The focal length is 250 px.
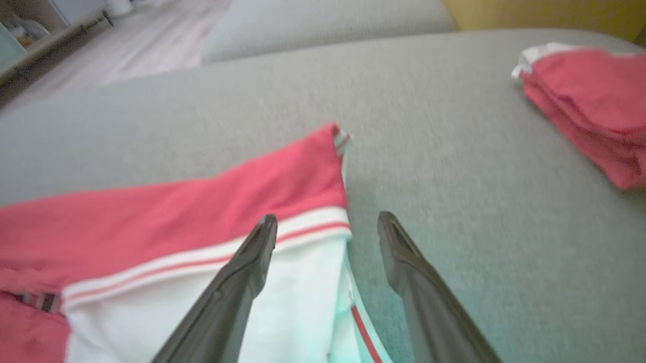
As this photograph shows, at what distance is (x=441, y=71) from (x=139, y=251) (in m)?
0.31

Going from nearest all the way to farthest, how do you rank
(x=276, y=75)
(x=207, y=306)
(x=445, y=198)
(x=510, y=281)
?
(x=207, y=306)
(x=510, y=281)
(x=445, y=198)
(x=276, y=75)

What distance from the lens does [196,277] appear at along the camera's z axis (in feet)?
0.44

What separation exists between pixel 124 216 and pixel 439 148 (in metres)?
0.23

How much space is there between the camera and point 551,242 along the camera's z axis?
141 mm

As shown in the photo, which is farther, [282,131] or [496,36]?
[496,36]

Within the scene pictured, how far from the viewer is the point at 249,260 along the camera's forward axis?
0.08 meters

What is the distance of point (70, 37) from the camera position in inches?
82.81

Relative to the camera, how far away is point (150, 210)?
17.1 cm

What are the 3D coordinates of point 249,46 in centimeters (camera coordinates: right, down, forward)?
(-14.8, -31.3, 49.4)

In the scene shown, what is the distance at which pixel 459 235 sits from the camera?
5.88 inches

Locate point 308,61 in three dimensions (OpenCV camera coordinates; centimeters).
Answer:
(-1.9, -17.6, 30.9)

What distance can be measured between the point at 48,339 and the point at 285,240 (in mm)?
148

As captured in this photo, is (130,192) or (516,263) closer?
(516,263)

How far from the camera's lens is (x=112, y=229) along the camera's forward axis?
168mm

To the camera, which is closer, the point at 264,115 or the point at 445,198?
the point at 445,198

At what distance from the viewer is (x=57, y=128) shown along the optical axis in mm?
300

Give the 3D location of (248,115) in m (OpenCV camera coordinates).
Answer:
(-0.073, -0.085, 0.242)

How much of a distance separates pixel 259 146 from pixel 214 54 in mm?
430

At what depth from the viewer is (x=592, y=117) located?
0.511 feet

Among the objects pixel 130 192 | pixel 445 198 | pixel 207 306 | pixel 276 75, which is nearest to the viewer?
pixel 207 306

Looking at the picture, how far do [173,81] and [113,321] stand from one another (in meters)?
0.32

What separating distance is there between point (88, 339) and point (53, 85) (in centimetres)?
228.6
